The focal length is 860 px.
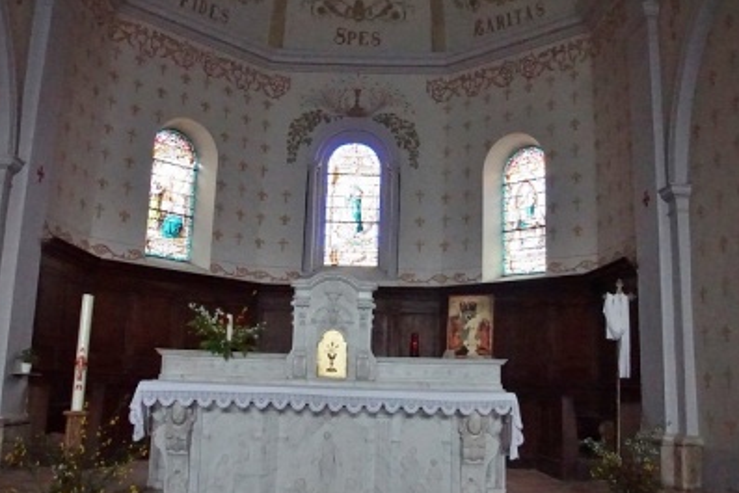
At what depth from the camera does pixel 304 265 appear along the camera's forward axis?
17.3m

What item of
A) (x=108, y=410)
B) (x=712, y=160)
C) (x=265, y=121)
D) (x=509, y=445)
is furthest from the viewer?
(x=265, y=121)

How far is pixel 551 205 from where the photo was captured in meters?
15.8

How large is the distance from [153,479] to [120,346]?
5736mm

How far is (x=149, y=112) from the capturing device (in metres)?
16.0

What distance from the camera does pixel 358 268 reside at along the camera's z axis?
17458mm

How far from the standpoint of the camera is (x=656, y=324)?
1215cm

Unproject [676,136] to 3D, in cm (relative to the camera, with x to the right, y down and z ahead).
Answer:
(430, -154, 1195)

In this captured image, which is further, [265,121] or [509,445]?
[265,121]

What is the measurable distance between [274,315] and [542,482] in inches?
259

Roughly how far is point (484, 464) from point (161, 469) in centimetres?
400

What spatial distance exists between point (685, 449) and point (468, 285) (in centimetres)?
605

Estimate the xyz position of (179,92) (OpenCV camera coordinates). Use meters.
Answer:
(-3.66, -2.98, 16.53)

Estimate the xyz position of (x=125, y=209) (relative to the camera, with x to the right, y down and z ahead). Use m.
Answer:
(-4.37, -0.67, 15.48)

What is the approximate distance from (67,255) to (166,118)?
12.5 feet

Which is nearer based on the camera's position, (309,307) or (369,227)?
(309,307)

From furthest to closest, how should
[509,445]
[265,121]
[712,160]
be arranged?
[265,121]
[712,160]
[509,445]

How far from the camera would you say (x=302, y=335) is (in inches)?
330

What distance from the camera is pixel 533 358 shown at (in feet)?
49.9

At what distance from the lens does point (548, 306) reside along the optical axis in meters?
15.2

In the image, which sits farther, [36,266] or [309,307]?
[36,266]

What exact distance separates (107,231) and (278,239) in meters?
3.53

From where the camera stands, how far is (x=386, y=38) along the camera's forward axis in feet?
59.6
